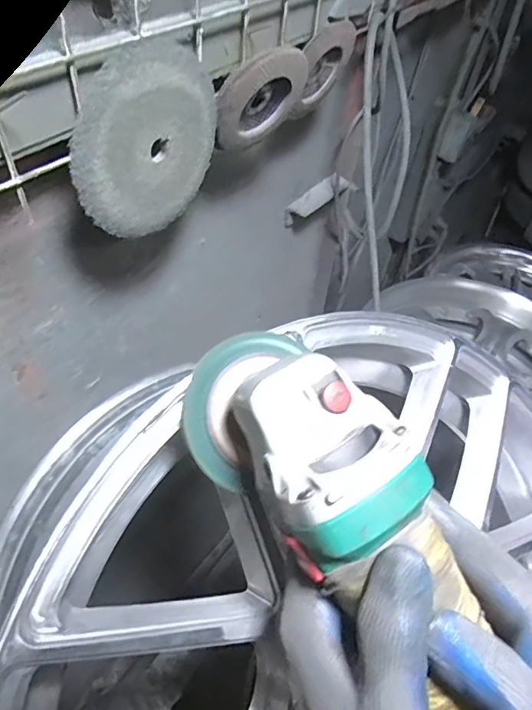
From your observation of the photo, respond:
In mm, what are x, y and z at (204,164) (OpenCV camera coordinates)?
(-50, -154, 401)

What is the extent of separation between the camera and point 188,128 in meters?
0.362

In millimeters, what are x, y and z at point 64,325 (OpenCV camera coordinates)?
(-184, -27, 452)

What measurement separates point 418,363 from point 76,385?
334mm

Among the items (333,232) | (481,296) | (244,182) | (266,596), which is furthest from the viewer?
(481,296)

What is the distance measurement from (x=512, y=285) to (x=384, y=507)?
4.342 feet

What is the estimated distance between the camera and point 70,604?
266mm

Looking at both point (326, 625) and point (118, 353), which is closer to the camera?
point (326, 625)

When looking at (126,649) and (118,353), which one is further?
(118,353)

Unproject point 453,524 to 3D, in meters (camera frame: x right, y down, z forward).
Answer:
(0.093, 0.084, 0.244)

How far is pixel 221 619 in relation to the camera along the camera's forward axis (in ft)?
0.933

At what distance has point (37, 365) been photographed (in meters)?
0.447

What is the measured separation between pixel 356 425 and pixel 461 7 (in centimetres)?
85.1

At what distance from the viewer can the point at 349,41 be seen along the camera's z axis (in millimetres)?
455

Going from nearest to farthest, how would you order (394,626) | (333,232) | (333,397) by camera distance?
1. (394,626)
2. (333,397)
3. (333,232)

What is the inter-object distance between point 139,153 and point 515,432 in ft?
1.288

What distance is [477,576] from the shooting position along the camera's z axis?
23.6cm

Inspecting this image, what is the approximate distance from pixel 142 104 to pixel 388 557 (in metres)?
0.300

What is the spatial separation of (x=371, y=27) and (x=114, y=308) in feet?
1.264

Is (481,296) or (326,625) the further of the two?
(481,296)

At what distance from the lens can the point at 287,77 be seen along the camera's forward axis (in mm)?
393

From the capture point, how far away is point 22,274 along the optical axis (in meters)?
0.387

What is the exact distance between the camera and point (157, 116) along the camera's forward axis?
1.092 feet
